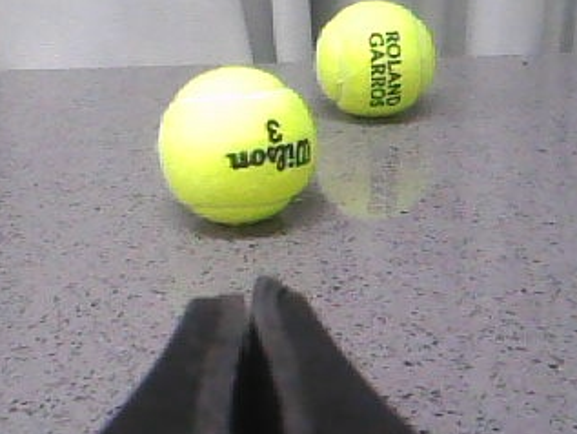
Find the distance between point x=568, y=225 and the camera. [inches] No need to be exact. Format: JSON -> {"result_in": 15}
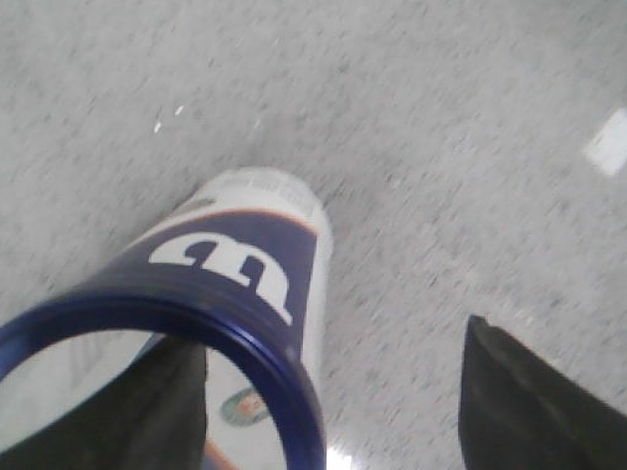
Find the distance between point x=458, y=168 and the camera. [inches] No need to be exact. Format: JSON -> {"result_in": 15}
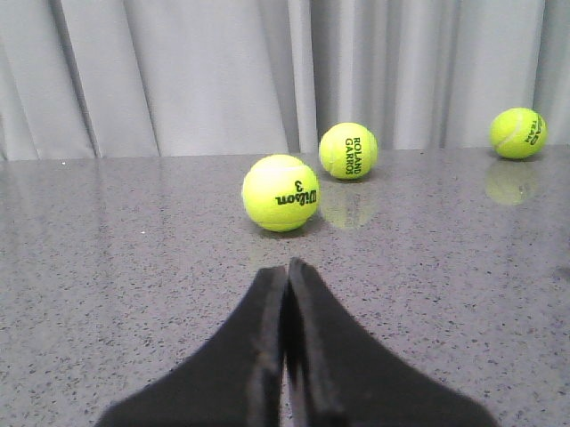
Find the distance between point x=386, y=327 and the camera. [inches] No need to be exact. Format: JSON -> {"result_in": 10}
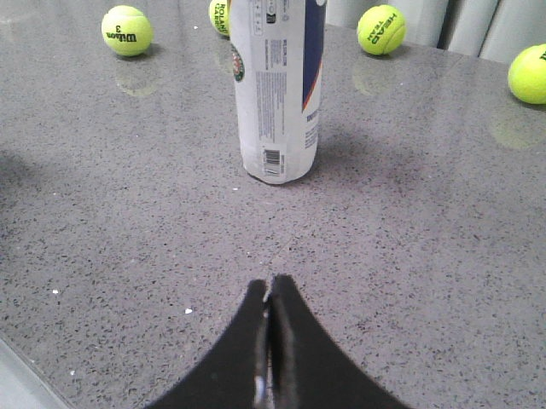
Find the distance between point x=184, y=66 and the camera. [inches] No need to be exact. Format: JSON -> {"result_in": 23}
